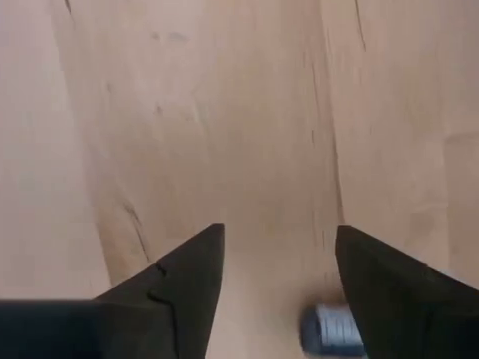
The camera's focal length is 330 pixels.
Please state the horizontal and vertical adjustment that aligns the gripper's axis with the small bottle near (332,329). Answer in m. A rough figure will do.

0.02 metres right, 0.05 metres down

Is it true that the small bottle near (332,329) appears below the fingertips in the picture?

yes

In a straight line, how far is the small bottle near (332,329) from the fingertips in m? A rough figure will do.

0.05 metres

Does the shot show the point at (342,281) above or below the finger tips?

below

